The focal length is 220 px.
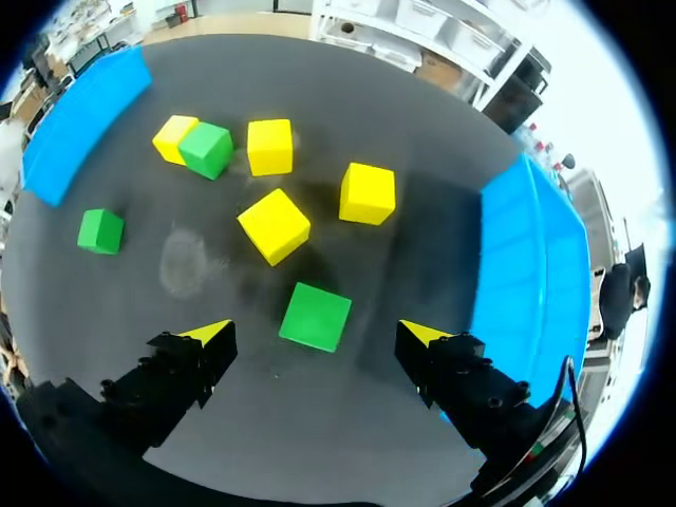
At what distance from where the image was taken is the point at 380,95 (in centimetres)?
20.1

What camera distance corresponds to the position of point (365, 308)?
13.8 cm

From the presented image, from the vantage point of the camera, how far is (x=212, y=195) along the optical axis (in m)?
0.146

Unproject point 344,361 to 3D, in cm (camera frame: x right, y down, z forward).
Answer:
(1.3, 7.2, 12.7)

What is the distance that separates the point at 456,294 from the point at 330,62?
29.4cm

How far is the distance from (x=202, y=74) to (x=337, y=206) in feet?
0.834

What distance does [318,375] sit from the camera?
123mm

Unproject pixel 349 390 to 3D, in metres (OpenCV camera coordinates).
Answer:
(0.016, 0.092, 0.122)

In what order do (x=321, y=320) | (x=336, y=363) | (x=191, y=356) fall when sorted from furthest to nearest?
(x=336, y=363)
(x=321, y=320)
(x=191, y=356)

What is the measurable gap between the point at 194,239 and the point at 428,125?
0.809 ft

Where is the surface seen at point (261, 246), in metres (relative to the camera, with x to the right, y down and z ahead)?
(-0.033, 0.000, 0.112)

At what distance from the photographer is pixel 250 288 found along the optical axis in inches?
5.23

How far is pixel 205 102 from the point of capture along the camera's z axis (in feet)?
0.565

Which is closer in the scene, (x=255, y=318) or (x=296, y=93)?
(x=255, y=318)

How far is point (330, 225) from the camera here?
15.0 cm

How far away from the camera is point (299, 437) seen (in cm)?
10.8

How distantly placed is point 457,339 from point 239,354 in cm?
12.0

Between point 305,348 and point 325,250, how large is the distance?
0.063 meters

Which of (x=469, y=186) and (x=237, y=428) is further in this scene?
(x=469, y=186)

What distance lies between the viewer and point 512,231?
0.413ft

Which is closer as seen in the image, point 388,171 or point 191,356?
point 191,356

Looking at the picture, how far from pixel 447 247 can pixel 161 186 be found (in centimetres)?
23.7

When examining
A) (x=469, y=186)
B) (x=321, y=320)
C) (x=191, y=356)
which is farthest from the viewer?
(x=469, y=186)
